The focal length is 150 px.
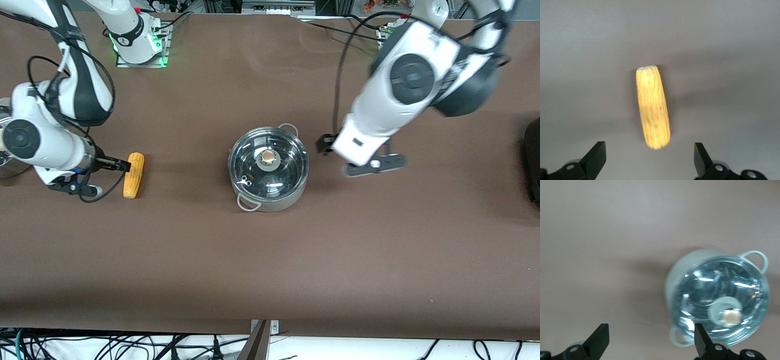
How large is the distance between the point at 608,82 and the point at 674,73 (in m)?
0.123

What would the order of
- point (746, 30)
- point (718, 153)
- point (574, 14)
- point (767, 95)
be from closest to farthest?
point (574, 14) < point (746, 30) < point (767, 95) < point (718, 153)

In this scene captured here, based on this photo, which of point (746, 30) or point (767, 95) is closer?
point (746, 30)

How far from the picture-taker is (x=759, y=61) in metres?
0.281

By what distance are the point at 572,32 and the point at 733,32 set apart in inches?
10.77

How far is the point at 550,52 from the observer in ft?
0.838

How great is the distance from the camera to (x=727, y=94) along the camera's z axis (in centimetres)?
29.8

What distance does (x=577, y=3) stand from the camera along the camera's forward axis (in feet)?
0.775

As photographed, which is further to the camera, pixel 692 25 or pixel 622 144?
pixel 622 144

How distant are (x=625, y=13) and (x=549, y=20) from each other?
0.397ft

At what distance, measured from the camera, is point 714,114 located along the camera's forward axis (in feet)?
1.013

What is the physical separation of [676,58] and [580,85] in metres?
0.184

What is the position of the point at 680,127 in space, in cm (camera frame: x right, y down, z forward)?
(4.2, 8.0, 31.4)

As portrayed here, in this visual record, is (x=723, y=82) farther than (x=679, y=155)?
No

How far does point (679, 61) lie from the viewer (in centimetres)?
27.3

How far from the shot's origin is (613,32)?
0.827 feet

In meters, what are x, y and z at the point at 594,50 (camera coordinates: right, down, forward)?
(-0.112, -0.068, 0.259)

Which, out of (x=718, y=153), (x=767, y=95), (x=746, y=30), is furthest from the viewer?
(x=718, y=153)

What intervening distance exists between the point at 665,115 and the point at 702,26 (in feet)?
0.549

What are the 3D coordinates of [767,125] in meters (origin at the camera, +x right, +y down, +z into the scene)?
(0.236, 0.079, 0.325)

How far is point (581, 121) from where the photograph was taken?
0.977 ft

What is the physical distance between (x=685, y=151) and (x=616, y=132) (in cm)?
15.8

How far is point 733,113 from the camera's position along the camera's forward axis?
1.021 ft
